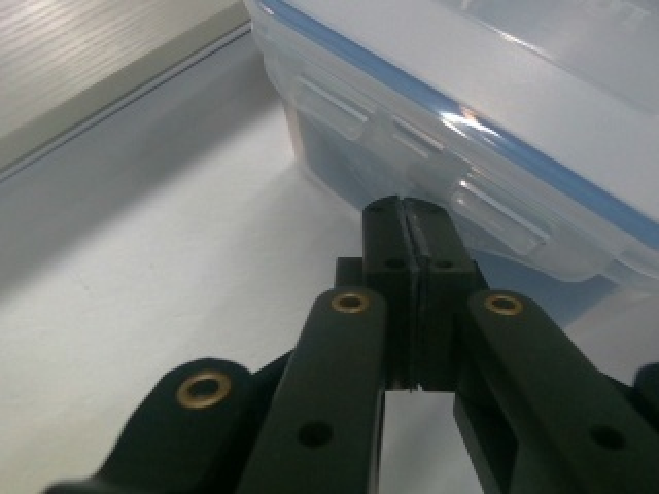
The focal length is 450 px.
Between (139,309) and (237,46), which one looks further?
(237,46)

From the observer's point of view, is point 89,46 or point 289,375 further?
point 89,46

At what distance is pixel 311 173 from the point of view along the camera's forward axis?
0.16 meters

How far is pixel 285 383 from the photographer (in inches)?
2.43

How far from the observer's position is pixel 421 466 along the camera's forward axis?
4.55 inches

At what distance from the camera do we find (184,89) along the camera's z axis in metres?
0.18

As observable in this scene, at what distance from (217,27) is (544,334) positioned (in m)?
0.17

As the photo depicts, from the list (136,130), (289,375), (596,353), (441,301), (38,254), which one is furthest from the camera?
(136,130)

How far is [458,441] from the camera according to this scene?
0.386 ft

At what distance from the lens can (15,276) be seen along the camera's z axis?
14.8cm

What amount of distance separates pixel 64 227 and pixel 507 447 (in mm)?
150

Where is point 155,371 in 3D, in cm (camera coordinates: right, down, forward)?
(-4.9, 3.5, 13.2)

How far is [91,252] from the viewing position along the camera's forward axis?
0.494 feet

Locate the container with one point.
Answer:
(573,124)

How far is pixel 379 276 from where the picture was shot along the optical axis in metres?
0.09

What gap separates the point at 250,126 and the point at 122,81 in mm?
48

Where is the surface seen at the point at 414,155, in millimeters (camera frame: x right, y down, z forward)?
(20, -21, 103)

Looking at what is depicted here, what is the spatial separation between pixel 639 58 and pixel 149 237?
0.691ft
